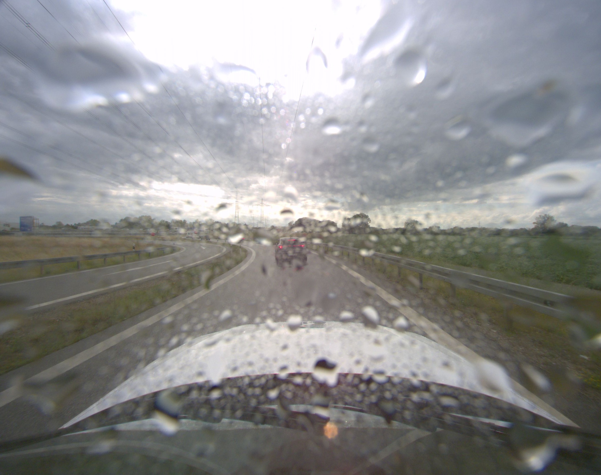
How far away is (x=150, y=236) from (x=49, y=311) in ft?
167

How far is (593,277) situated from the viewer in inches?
495

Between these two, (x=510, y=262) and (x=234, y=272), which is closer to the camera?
(x=234, y=272)

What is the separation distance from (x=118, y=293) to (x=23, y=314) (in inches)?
69.0

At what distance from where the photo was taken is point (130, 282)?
26.0ft

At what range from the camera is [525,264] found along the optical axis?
1660 cm

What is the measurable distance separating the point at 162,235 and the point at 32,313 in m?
50.8

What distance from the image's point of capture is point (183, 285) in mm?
7538

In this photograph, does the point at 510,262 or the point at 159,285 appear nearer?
the point at 159,285

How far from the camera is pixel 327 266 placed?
35.6ft

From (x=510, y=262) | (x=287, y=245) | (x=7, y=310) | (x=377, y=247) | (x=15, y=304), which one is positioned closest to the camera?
(x=7, y=310)

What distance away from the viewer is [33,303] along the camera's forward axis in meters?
5.27

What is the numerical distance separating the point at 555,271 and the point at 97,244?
54272 millimetres

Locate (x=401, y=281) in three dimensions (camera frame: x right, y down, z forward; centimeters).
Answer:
(308, 144, 716)

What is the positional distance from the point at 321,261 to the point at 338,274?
4.38 meters

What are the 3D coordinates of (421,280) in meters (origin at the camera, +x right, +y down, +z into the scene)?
(3.75, 1.40, 7.20)

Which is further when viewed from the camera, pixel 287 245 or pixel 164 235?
pixel 164 235

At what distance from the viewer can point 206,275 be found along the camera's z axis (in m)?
9.56

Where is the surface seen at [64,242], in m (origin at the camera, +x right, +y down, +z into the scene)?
(-37.30, 0.96, 34.95)

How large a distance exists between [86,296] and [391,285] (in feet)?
27.4

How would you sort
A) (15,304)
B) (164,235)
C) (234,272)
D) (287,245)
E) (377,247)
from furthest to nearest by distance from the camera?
(164,235), (377,247), (287,245), (234,272), (15,304)

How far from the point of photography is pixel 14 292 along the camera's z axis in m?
6.87

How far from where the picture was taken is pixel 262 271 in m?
10.3
